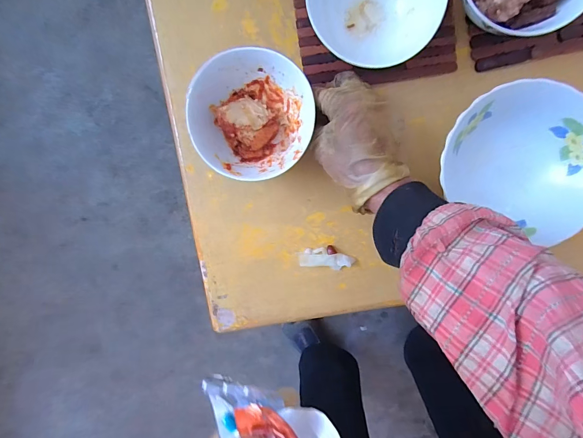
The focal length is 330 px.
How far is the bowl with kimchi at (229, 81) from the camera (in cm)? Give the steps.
Edges: (249, 47), (249, 181)
Real span ≈ 12.8 cm
Span in the image = 181 − 47 = 134 px
Depth = focal length × real span ÷ span in the image = 330 × 12.8 ÷ 134 = 31.5 cm
